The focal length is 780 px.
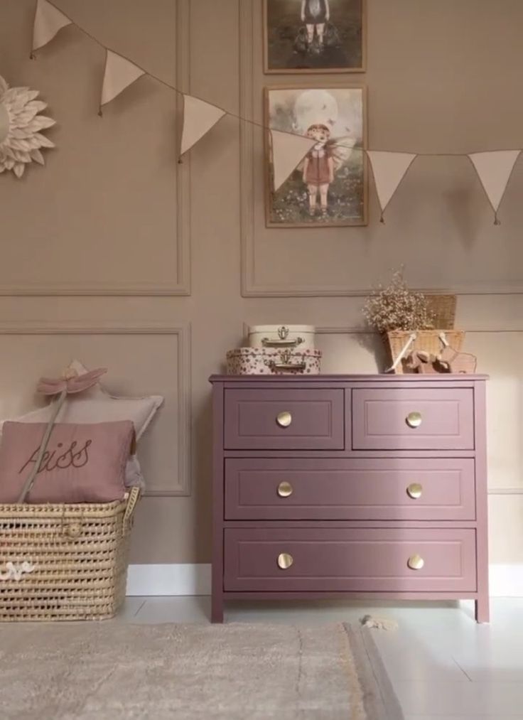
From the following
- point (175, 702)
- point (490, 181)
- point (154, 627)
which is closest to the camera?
point (175, 702)

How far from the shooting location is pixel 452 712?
1.79 metres

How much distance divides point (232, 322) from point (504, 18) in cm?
165

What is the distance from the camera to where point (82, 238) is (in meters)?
3.17

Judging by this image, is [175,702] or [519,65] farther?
[519,65]

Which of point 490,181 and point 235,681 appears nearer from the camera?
point 235,681

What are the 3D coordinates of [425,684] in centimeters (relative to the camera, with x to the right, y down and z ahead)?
(42, 83, 200)

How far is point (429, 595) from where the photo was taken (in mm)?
2590

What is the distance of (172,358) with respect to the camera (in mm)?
3152

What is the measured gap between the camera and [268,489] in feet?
8.59

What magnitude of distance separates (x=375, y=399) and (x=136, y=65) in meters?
1.69

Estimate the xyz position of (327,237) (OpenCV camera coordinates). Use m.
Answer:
(0.27, -0.50, 3.16)

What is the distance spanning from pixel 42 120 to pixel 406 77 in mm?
1482

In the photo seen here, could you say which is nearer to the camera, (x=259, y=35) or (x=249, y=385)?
(x=249, y=385)

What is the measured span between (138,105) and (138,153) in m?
0.20

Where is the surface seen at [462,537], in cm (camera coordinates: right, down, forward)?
(67, 59, 261)

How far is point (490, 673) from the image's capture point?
6.83 feet

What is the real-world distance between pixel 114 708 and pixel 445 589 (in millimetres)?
1307

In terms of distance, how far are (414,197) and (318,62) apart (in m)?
0.67

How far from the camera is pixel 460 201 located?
315 centimetres

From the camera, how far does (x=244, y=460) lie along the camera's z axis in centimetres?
263

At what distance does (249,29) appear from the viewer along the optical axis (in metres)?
3.19

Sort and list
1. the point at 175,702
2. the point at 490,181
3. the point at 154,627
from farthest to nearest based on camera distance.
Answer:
the point at 490,181 → the point at 154,627 → the point at 175,702
